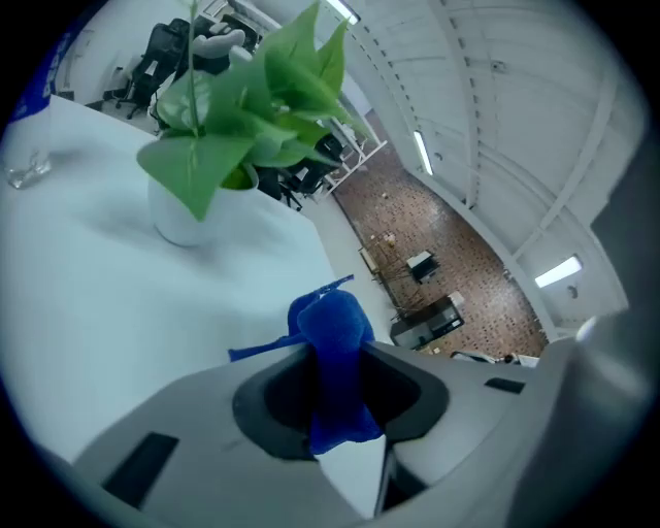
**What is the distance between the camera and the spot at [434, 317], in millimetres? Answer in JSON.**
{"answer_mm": 1939}

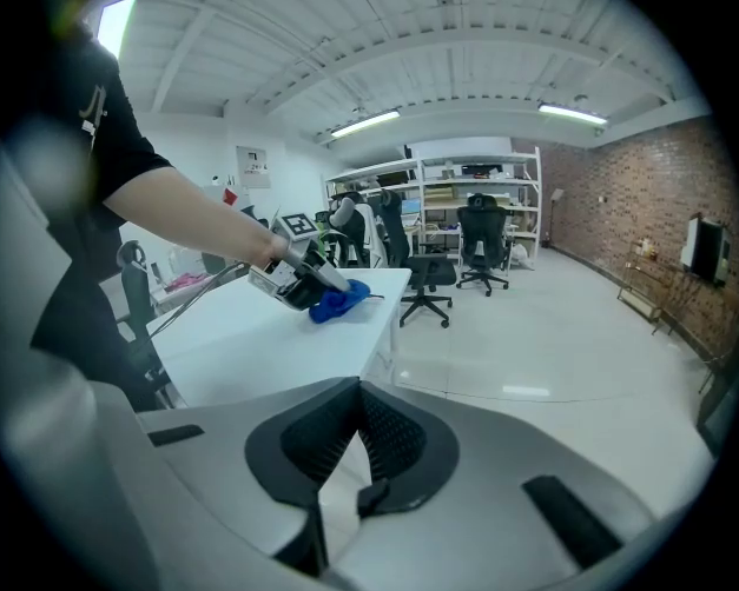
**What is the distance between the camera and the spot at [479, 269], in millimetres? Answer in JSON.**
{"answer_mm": 1834}

